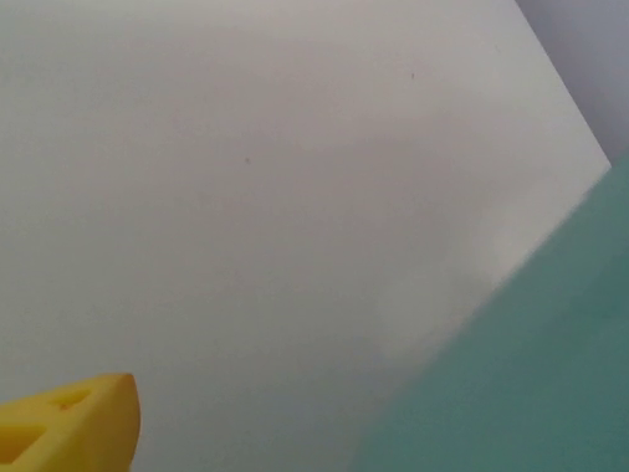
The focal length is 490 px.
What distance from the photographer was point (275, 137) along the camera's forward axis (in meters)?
0.25

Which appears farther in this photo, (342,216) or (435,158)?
(435,158)

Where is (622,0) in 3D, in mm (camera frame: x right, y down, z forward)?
(386, -296, 615)

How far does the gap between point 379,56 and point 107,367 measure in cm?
28.8

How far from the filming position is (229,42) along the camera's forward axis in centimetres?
25.6

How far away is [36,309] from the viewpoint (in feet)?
0.49

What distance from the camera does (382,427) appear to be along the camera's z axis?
0.22m

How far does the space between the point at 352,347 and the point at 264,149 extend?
0.10m

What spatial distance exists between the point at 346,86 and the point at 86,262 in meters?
0.21

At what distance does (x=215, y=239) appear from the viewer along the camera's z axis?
8.02 inches

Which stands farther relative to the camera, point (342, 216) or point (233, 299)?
point (342, 216)

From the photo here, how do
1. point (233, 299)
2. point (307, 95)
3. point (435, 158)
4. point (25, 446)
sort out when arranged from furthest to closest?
point (435, 158), point (307, 95), point (233, 299), point (25, 446)

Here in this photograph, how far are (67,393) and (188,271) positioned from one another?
0.361 ft

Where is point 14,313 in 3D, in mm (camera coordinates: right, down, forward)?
(-93, 24, 146)

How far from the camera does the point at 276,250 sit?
222 millimetres

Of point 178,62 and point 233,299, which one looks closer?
point 233,299

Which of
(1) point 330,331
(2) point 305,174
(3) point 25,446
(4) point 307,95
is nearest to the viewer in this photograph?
(3) point 25,446

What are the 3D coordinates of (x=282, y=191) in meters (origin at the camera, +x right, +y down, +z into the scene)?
(-0.016, -0.022, 0.239)

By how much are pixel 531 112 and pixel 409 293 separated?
1.103 feet

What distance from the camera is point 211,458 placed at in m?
0.17

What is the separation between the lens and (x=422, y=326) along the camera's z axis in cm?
26.7

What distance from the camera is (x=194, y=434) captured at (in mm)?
168

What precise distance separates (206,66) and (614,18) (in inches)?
24.07
